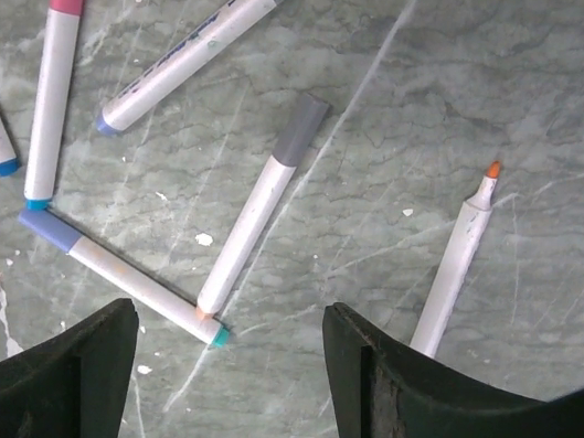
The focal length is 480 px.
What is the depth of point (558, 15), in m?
0.180
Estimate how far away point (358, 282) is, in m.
0.240
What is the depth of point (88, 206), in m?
0.241
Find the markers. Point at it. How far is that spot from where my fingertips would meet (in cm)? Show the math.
Where the fingertips would meet: pixel (229, 312), depth ≈ 14.9 cm
Markers: pixel (247, 216), depth ≈ 22.3 cm
Ahead = object depth - fingertip depth = 22.3 - 14.9 = 7.4 cm
Right of the fingertips ≈ 0.6 cm
Down from the fingertips ≈ -3.5 cm
Distance = sqrt(ahead^2 + right^2 + down^2) = sqrt(7.4^2 + 0.6^2 + (-3.5)^2) = 8.2 cm
